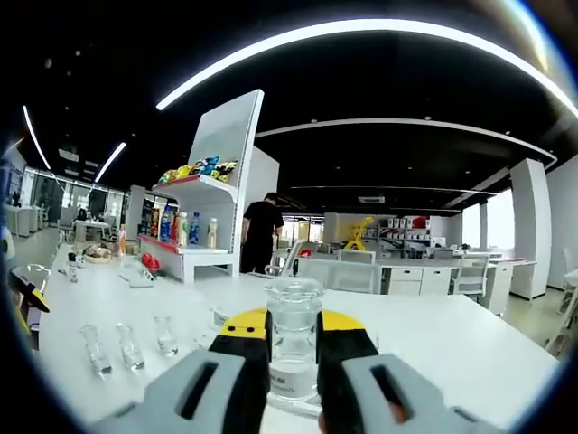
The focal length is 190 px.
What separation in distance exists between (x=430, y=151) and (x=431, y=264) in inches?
82.91

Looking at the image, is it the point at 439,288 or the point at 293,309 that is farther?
the point at 439,288

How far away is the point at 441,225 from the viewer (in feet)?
18.029

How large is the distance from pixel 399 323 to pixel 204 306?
0.693 metres

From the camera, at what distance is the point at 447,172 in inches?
126.63

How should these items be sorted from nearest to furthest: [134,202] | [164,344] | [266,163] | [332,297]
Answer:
[164,344] < [332,297] < [266,163] < [134,202]

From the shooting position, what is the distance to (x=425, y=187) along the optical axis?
4214 mm

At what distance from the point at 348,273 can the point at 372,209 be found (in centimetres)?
563.3

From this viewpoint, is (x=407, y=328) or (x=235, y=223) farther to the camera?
(x=235, y=223)

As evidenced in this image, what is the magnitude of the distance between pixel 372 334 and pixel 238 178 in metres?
1.051

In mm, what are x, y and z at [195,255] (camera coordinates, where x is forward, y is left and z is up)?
(827, 494, -184)

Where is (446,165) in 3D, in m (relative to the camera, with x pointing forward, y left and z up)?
(2.983, -3.138, 1.103)

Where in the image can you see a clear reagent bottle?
(294, 339)

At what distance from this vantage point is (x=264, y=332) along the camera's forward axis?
7.8cm

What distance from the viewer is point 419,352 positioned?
1.043 feet

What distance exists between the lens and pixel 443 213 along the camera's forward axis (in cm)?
539.6

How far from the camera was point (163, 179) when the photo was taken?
3.706ft

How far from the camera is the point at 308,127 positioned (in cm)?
274.3
